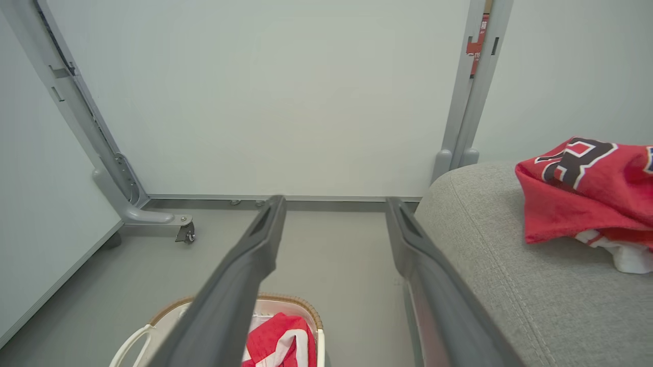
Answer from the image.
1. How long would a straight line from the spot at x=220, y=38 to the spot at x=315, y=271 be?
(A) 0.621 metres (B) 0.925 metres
(A) 0.621 metres
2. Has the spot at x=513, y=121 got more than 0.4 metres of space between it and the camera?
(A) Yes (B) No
(A) Yes
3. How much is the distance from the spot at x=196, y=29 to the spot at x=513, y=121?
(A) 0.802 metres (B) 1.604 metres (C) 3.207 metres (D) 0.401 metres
(A) 0.802 metres
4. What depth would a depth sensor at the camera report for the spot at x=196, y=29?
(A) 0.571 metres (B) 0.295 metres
(A) 0.571 metres
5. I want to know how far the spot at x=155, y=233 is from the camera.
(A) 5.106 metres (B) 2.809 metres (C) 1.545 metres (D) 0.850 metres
(D) 0.850 metres
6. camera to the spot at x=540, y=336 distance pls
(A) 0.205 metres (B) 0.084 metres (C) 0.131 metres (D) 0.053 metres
(A) 0.205 metres
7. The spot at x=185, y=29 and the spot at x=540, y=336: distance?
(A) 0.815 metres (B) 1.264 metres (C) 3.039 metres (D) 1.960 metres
(A) 0.815 metres
